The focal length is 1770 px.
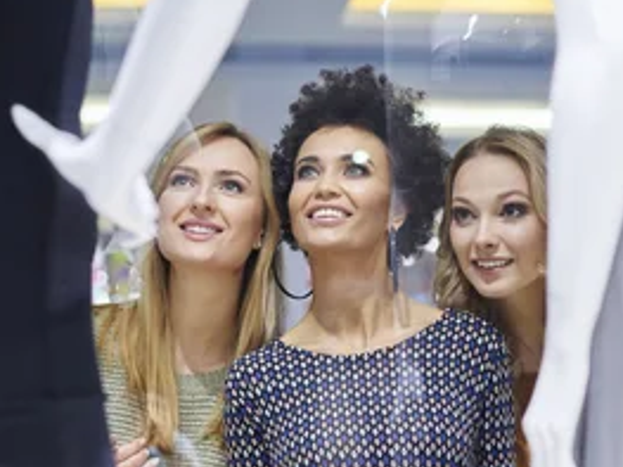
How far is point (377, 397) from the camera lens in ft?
9.61

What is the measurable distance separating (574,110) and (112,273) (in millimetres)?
1211

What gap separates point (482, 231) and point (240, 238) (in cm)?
42

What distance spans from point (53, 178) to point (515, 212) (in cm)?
140

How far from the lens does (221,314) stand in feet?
10.2

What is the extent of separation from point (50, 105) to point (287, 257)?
1352 millimetres

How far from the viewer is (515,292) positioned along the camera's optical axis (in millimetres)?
3087

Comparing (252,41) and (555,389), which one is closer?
(555,389)

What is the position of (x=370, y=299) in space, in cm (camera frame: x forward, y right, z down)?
(306, 10, 11)

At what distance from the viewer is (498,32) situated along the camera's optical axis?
3273mm

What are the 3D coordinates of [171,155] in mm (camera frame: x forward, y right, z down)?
(3064, -238, -133)

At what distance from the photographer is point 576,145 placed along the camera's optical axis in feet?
6.71

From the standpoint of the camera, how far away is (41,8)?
1.83m

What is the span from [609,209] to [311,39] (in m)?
1.39

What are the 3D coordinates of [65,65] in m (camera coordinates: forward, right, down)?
(1.85, -0.25, -0.17)

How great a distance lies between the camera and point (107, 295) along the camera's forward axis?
3040mm

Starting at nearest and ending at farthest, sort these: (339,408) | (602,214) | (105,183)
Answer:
(105,183), (602,214), (339,408)

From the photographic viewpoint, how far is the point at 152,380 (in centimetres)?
302

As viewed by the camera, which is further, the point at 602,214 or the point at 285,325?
the point at 285,325

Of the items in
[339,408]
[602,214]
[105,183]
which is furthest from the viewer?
[339,408]

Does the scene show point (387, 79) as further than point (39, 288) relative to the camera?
Yes

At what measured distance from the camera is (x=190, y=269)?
3.07 metres

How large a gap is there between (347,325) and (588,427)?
3.19 ft
